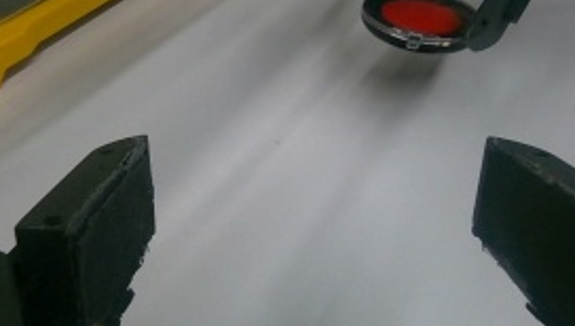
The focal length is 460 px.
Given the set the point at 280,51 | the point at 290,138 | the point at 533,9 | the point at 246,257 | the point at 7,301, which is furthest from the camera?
the point at 533,9

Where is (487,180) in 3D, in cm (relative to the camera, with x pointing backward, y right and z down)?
(-10.0, 4.3, 0.4)

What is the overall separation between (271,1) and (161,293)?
0.706 feet

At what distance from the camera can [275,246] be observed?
0.205 m

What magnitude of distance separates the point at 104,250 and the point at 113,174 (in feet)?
0.042

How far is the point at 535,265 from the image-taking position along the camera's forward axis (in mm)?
84

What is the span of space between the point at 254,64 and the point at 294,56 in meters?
0.027

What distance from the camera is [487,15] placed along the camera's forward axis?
209mm

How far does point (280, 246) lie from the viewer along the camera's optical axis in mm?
205

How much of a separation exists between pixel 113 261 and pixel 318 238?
140mm

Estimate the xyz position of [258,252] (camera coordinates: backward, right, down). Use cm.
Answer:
(-20.3, -1.3, 3.9)

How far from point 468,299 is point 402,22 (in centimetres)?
13.4

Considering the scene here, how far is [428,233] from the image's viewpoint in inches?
8.50

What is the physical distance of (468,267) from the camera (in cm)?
20.7

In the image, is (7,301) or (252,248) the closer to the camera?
(7,301)

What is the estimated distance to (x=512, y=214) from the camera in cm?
9.1

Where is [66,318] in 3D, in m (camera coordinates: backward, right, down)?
(-0.067, -0.032, 0.023)

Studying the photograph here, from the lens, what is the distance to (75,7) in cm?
26.8

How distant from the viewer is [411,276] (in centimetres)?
20.3

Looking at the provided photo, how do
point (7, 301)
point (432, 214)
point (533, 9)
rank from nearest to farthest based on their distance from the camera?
point (7, 301) → point (432, 214) → point (533, 9)

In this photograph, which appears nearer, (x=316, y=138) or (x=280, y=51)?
(x=316, y=138)

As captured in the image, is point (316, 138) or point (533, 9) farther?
point (533, 9)

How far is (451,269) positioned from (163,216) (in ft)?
0.427
